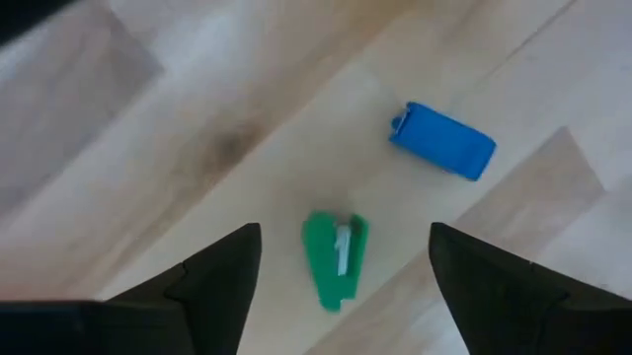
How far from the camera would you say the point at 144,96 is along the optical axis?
0.394 ft

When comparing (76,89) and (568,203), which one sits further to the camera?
(568,203)

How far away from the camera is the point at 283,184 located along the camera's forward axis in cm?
13.5

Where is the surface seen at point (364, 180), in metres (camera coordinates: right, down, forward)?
(0.020, 0.000, 0.140)

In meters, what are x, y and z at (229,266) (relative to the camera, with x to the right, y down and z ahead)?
(-0.021, 0.021, 0.077)

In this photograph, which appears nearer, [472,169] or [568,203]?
[472,169]

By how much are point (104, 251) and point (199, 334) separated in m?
0.093

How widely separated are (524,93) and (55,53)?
18.9 centimetres

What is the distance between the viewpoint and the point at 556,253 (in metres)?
0.163

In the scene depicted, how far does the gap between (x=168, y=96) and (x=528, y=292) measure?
127 millimetres

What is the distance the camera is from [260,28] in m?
0.121

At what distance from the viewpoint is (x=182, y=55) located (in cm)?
11.9

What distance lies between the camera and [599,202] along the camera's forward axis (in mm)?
160

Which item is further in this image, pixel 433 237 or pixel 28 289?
pixel 28 289

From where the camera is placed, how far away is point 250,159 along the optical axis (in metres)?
0.131

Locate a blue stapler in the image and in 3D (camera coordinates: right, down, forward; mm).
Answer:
[443, 140], at (48, -15, 121)

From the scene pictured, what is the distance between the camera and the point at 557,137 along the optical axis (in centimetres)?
14.9

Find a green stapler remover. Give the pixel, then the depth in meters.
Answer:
[335,258], 0.128 meters
